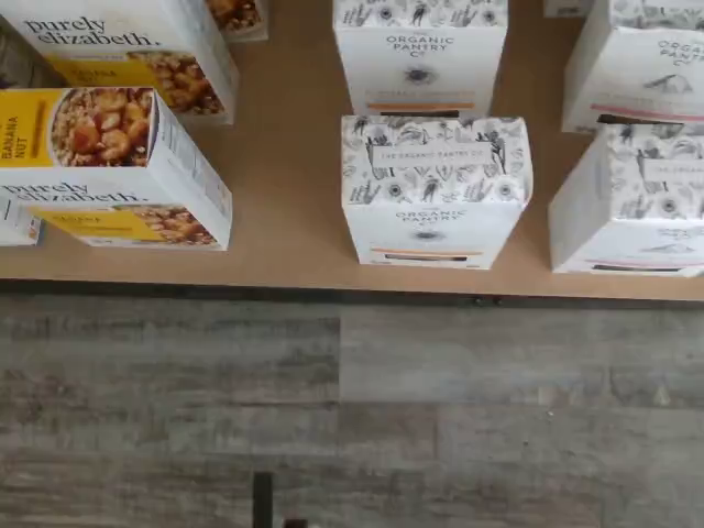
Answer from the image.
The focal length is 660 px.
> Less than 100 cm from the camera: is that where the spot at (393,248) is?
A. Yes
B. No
A
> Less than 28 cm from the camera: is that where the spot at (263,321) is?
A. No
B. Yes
A
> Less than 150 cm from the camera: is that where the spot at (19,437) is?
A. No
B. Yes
B
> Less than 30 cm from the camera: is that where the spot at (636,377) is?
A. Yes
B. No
B
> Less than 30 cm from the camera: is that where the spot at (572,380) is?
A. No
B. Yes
A
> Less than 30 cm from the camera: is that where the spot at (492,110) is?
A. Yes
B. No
B
